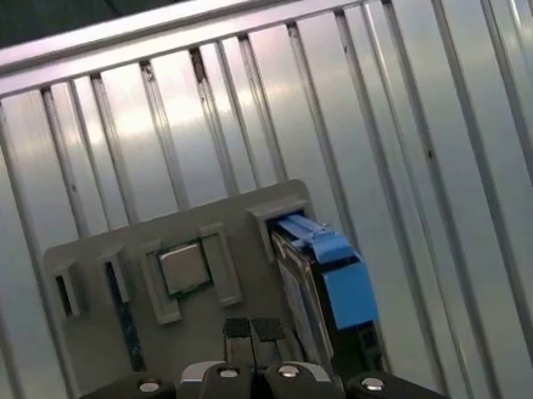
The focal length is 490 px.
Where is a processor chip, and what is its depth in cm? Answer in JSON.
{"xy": [186, 269], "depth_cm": 35.7}
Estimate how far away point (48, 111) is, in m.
0.381
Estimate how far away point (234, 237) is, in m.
0.367
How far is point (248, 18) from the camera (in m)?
0.382
